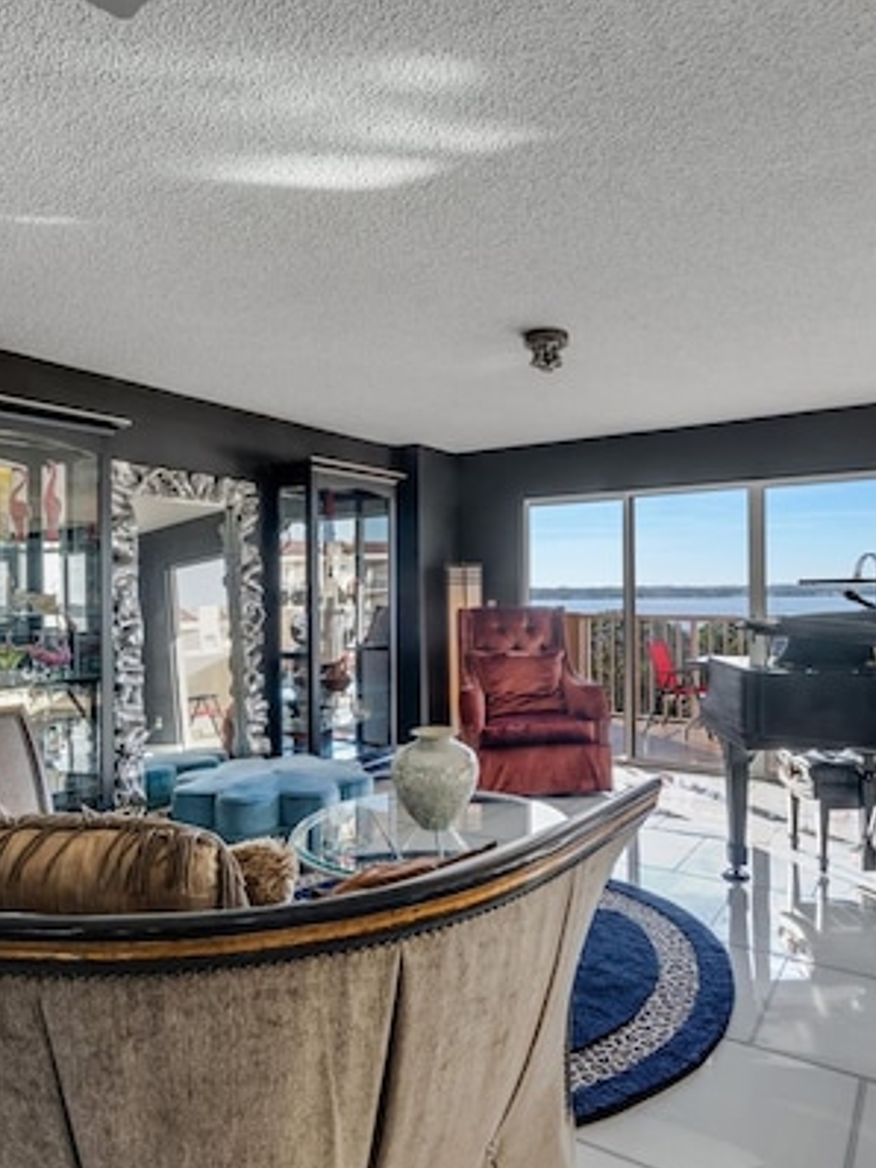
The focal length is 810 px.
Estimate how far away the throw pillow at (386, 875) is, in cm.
102.1
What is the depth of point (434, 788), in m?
2.571
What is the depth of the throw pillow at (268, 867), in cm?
107.5
